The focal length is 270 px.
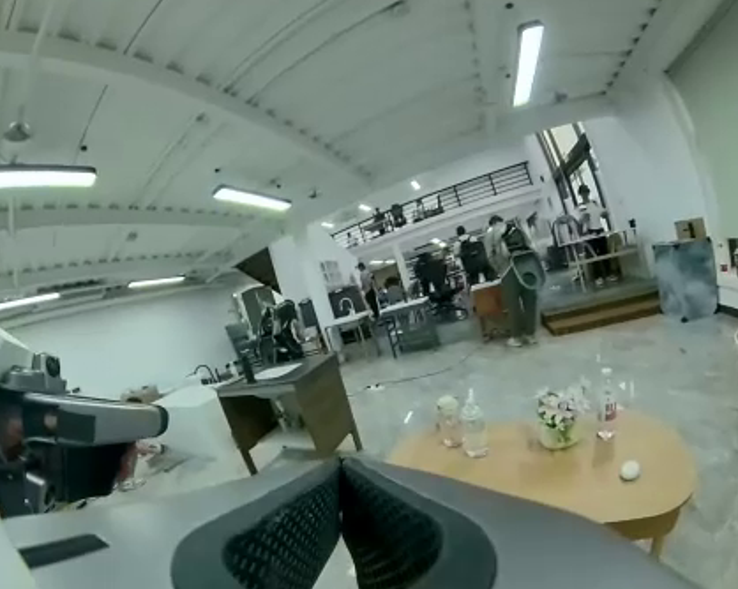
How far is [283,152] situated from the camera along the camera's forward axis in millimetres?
2820

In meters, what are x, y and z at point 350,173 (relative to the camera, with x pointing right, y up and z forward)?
(-0.230, 1.631, 3.502)

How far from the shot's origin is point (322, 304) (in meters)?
4.82

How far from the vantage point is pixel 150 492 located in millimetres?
1503

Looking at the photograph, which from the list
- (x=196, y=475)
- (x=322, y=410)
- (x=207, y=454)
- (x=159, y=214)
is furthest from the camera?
(x=159, y=214)

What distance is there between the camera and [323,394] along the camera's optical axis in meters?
1.55

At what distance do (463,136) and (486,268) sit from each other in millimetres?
1973

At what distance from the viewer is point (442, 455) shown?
0.84 meters

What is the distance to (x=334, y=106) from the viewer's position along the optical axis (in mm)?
2362

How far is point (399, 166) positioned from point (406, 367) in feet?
9.70

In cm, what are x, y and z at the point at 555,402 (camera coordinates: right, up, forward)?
(57.4, -31.1, 69.0)

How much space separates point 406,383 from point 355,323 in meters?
1.78

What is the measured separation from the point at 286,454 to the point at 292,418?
36.3cm

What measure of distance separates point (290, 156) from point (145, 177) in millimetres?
1597

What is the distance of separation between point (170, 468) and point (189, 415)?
66.1 centimetres

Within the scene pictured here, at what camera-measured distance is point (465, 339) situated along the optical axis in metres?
3.89

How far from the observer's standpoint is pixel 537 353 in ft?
8.43

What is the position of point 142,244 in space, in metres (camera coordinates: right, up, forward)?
(-3.478, 0.898, 3.351)

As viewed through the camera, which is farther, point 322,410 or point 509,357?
point 509,357

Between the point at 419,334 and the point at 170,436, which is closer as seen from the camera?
the point at 170,436

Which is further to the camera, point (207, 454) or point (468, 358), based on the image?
point (468, 358)

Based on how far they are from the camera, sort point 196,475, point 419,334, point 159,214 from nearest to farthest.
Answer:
1. point 196,475
2. point 159,214
3. point 419,334

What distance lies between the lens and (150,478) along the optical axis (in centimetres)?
174.0
